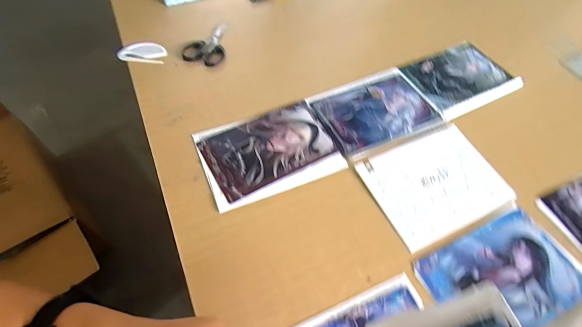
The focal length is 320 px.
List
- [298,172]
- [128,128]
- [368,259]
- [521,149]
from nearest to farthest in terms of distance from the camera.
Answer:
[368,259], [298,172], [521,149], [128,128]

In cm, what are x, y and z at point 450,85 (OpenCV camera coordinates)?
(26.3, -12.9, 53.1)

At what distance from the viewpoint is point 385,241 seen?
37.4 centimetres

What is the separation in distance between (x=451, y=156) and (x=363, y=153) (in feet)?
0.41

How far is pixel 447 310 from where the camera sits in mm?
201

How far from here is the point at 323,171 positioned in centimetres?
41.9

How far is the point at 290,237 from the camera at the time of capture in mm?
371

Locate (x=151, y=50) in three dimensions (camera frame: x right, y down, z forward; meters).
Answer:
(-0.228, -0.184, 0.523)

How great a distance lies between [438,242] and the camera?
14.85 inches

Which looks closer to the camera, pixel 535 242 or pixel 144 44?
pixel 535 242

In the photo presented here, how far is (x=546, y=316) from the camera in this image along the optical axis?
1.102ft

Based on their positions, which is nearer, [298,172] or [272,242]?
[272,242]

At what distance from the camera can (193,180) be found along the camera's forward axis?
40.4 cm

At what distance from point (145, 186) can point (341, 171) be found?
44.62 inches

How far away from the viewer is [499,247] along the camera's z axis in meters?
0.38

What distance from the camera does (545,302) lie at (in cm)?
34.3

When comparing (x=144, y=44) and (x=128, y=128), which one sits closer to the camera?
(x=144, y=44)

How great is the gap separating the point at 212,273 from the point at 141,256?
1.12 meters

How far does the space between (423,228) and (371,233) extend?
0.210ft

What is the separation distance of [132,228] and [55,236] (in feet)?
1.63

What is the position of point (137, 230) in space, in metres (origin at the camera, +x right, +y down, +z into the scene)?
(-0.630, 0.275, 1.321)

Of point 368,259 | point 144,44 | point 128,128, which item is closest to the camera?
point 368,259

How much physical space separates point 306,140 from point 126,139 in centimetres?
108.6
